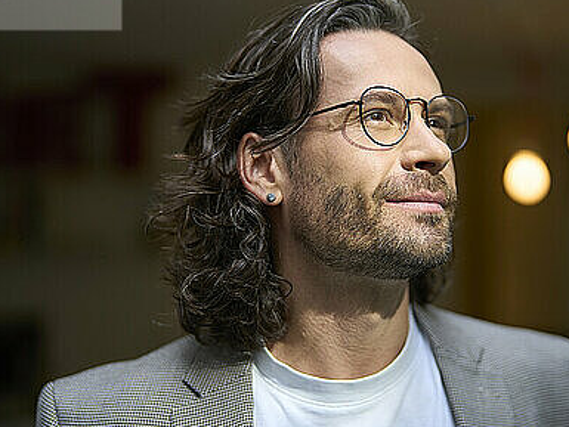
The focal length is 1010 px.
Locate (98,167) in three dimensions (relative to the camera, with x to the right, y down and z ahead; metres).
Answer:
(-0.45, -0.11, 2.46)

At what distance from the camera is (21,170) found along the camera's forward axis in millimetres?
2365

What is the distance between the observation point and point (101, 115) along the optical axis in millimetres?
2399

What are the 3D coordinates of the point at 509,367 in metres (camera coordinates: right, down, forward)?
(0.37, 0.26, 1.66)

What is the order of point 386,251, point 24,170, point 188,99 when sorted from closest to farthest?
point 386,251
point 188,99
point 24,170

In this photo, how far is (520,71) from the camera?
8.62 feet

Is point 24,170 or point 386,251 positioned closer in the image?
point 386,251

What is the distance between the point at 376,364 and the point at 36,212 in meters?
1.13

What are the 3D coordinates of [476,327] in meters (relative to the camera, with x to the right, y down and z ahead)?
(0.33, 0.20, 1.74)

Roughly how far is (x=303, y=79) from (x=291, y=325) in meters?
0.39

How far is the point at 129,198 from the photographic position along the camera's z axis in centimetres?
245

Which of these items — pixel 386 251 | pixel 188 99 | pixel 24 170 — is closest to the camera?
pixel 386 251

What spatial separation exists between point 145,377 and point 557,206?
4.82 ft

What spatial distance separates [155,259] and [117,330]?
0.19 meters

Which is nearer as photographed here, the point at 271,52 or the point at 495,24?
the point at 271,52

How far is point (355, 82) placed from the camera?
1551mm

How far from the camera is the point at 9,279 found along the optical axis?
228cm

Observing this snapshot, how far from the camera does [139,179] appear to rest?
2.44m

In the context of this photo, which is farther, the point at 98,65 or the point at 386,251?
the point at 98,65

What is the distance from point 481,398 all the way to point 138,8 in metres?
0.98

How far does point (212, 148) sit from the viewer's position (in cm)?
169

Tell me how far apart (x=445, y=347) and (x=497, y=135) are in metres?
0.93

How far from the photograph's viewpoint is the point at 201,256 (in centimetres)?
170
